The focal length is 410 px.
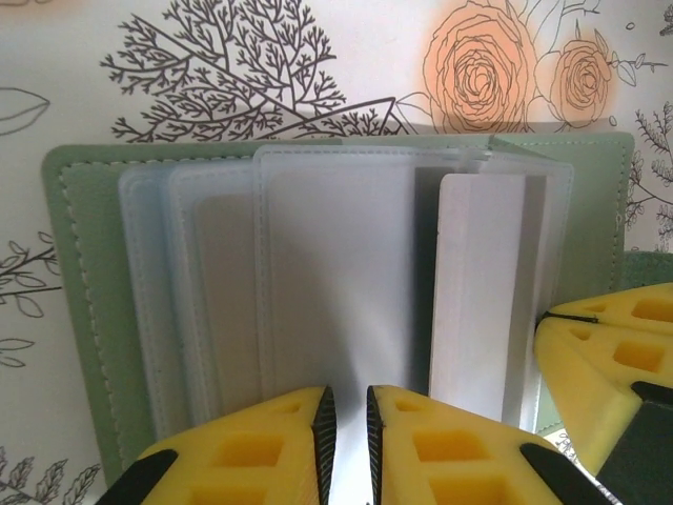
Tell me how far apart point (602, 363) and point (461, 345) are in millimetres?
36

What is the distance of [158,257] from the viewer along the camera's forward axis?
77 millimetres

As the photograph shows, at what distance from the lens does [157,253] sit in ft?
0.253

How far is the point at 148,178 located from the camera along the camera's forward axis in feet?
0.244

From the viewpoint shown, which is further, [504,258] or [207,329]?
[504,258]

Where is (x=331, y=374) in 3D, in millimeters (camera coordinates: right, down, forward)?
(-2, 29, 98)

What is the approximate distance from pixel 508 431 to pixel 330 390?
3.7 cm

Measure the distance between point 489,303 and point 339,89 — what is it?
67mm

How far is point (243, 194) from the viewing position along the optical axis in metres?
0.081

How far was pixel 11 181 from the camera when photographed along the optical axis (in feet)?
0.232

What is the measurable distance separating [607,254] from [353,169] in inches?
4.25

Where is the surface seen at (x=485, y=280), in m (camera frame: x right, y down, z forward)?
(0.038, 0.007, 0.107)

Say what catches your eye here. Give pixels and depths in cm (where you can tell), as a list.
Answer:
- card (478,284): 10.5 cm
- clear sleeves (326,274)

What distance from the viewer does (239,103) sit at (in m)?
0.085

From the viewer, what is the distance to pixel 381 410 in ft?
0.247

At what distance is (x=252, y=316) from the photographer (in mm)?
86

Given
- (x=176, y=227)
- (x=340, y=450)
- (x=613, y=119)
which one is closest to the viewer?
(x=176, y=227)
